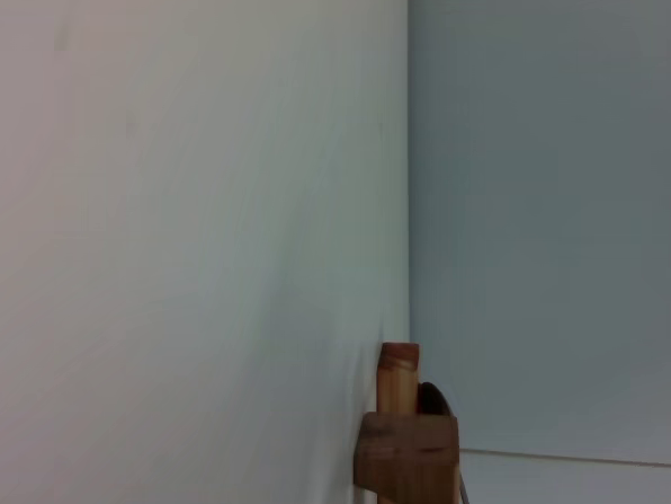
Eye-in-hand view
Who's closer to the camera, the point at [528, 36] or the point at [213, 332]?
Looking at the point at [528, 36] and the point at [213, 332], the camera sits closer to the point at [213, 332].
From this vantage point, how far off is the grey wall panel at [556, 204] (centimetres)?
The distance from the camera to the grey wall panel at [556, 204] comes out to 50.2 cm.
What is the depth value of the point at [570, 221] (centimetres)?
The distance from the camera to the point at [570, 221] comes out to 50.7 cm.
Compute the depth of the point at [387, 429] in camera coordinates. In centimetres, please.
The point at [387, 429] sits 21.5 cm from the camera.
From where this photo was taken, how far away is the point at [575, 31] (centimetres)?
The z-distance from the camera to the point at [575, 31] is 44.9 cm.
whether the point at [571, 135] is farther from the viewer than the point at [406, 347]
yes
